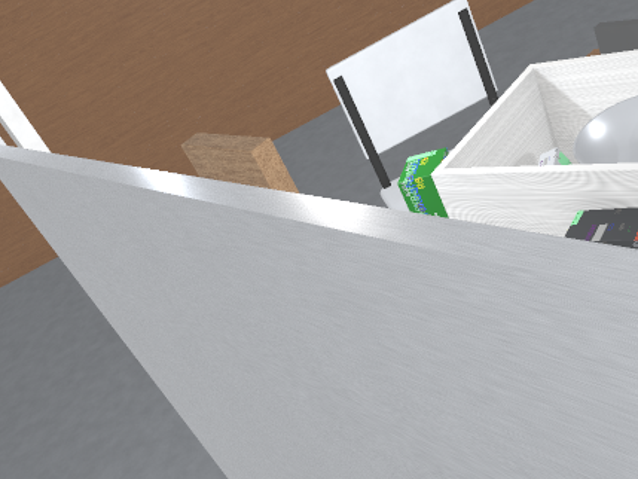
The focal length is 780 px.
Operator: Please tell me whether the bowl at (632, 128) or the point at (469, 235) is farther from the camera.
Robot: the bowl at (632, 128)
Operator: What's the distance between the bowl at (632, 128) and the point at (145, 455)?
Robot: 198.8 cm or so.
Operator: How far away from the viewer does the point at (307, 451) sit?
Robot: About 70.7 cm from the camera.
